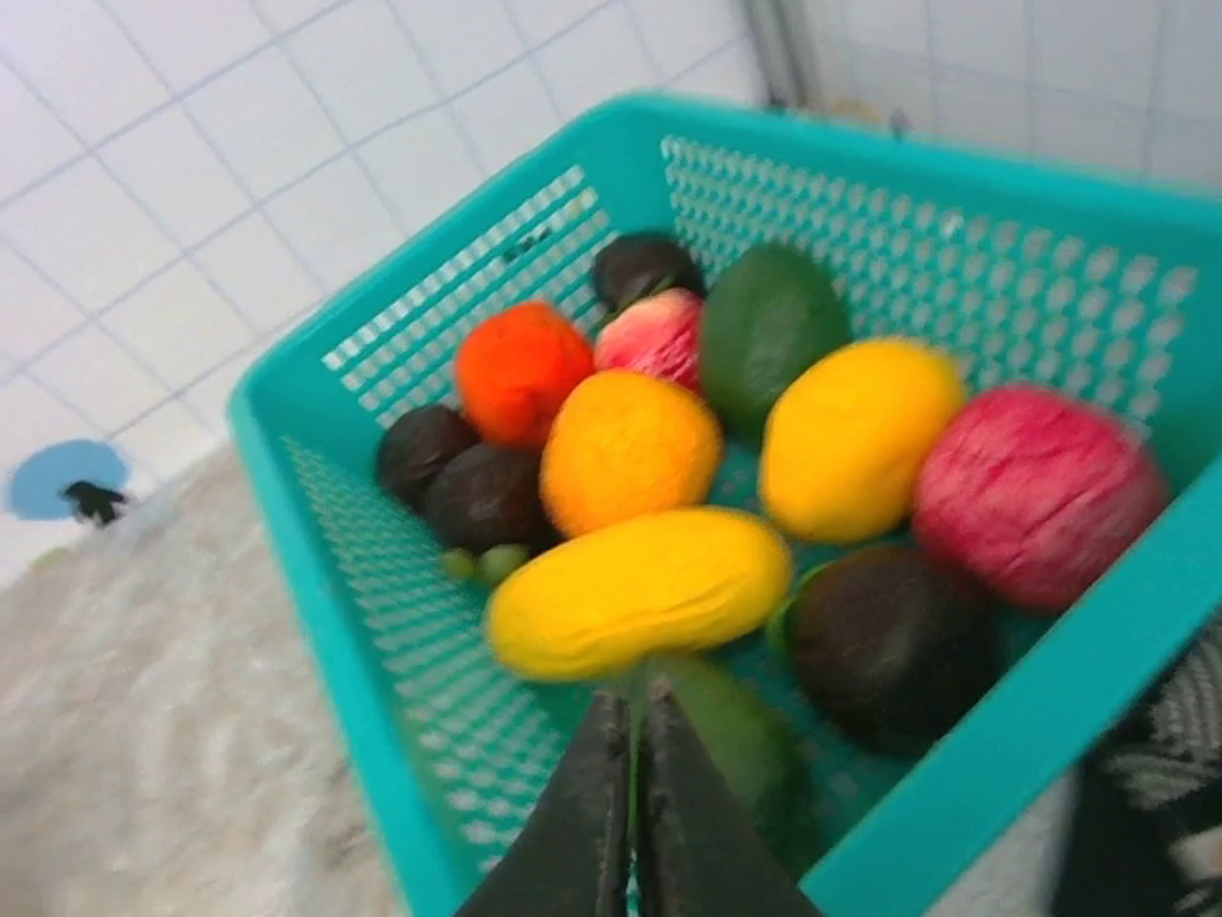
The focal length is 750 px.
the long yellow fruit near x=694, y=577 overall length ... 11.3 centimetres
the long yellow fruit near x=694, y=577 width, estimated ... 4.5 centimetres
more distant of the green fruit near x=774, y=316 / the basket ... The green fruit
